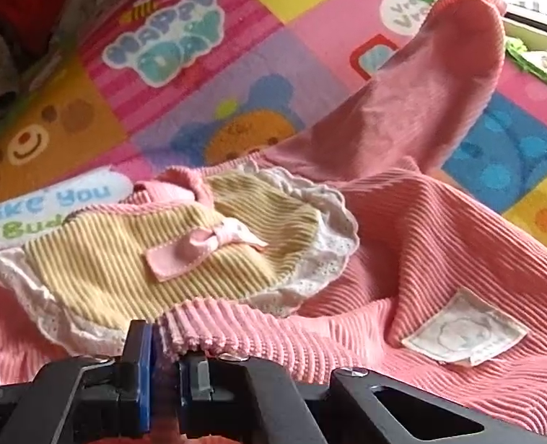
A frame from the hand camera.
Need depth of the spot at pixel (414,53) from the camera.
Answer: 17.2 in
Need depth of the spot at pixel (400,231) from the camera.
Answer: 12.6 in
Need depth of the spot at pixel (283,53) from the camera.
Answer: 19.9 in
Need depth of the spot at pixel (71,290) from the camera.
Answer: 10.9 in
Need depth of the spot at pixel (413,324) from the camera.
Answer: 10.8 in
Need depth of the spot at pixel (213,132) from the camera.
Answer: 19.6 in
